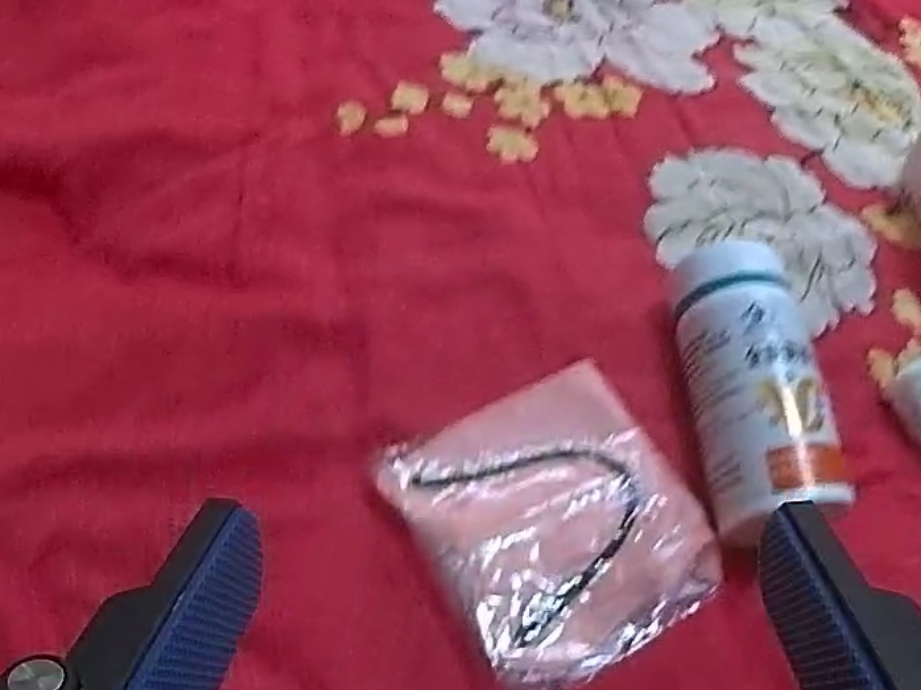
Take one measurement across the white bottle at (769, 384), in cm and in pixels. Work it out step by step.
Physical size ≈ 4.7 cm
Edge pixels: (692, 406), (819, 371)
Size in the image = √((819 - 692)² + (406 - 371)²) = 132 px
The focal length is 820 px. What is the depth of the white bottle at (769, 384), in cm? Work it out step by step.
Depth = focal length · physical size / size in the image = 820 · 4.7 / 132 = 29.2 cm
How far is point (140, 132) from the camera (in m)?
0.331
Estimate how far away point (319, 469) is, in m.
0.258
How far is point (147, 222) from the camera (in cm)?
30.9
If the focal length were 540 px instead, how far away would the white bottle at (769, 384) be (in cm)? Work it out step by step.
Depth = focal length · physical size / size in the image = 540 · 4.7 / 132 = 19.2 cm
